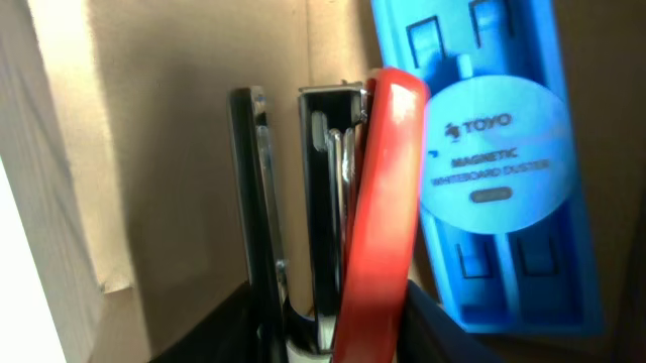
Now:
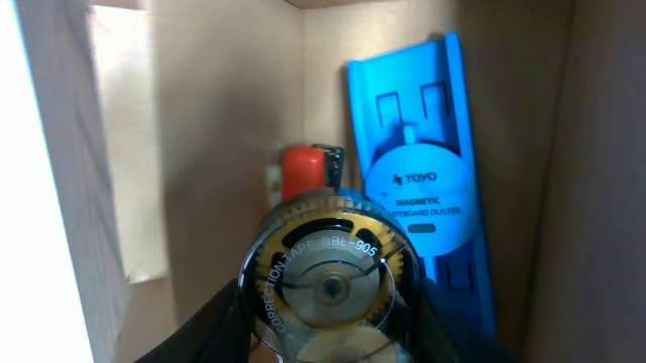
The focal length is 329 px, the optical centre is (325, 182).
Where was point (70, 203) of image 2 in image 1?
[26, 196]
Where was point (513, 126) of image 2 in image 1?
[607, 49]
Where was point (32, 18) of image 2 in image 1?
out of view
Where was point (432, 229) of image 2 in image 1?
[507, 194]
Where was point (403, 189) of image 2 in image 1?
[461, 142]
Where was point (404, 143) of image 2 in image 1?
[459, 79]
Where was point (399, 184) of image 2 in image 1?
[454, 136]
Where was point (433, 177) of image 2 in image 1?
[506, 121]
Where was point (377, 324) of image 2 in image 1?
moved
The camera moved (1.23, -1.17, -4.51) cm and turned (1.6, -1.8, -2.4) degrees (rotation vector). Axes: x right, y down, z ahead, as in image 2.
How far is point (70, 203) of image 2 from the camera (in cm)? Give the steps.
Same point in image 1: (26, 196)
Lens distortion: small
Corrected for the turn = (26, 196) rotated by (-1.6, 1.8, 2.4) degrees = (44, 193)
Shift in x = 44 − 70 = -26 px
Pixels from centre = 44 − 325 = -281 px
Depth = (focal length × move right − pixels from centre × move ahead) ÷ shift = (329 × 1.23 − (-281) × (-4.51)) ÷ (-26) = (404.67 − 1267.31) ÷ (-26) = -862.64 ÷ (-26) = 33.2 cm
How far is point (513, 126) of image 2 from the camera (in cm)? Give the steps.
Same point in image 1: (607, 49)
Lens distortion: small
Corrected for the turn = (607, 49) rotated by (-1.6, 1.8, 2.4) degrees = (628, 68)
Shift in x = 628 − 513 = 115 px
Pixels from centre = 628 − 325 = 303 px
Depth = (focal length × move right − pixels from centre × move ahead) ÷ shift = (329 × 1.23 − 303 × (-4.51)) ÷ 115 = (404.67 − (-1366.53)) ÷ 115 = 1771.2 ÷ 115 = 15.4 cm
